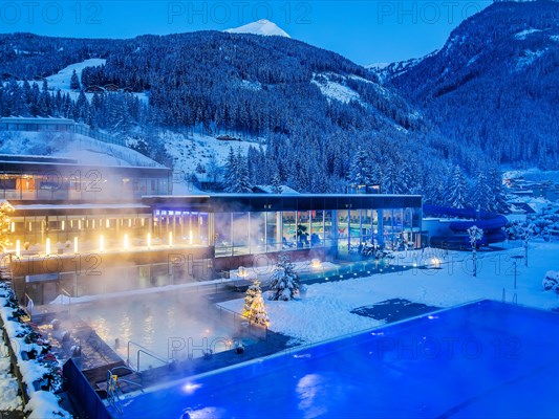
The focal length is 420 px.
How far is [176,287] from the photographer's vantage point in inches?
741

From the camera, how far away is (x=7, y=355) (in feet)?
26.4

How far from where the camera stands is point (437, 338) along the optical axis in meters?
14.1

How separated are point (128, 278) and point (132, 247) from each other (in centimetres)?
177

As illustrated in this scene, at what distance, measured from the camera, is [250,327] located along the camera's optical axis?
13693mm

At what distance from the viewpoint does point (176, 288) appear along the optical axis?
736 inches

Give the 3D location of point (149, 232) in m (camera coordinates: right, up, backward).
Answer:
(-7.90, -1.37, -25.19)

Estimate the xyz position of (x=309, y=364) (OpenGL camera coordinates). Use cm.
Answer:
(85, -433, -1171)

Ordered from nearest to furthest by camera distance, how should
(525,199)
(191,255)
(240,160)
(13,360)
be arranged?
(13,360) → (191,255) → (240,160) → (525,199)

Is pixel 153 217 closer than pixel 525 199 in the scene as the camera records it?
Yes

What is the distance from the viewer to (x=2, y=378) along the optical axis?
7074 millimetres

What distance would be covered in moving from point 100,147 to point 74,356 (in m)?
48.6

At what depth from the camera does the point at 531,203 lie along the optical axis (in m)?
72.1

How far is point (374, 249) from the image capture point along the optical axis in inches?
1122

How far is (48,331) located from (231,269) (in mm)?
12173

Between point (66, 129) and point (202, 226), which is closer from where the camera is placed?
point (202, 226)

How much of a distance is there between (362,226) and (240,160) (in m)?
28.6

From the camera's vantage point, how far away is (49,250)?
19010mm

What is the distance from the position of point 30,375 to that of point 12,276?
1142cm

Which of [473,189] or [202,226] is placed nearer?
[202,226]

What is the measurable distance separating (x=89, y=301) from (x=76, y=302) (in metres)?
0.50

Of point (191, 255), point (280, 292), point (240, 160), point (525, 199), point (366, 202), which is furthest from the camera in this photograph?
point (525, 199)

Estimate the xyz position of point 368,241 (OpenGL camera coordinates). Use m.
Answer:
(6.69, -2.41, -31.53)
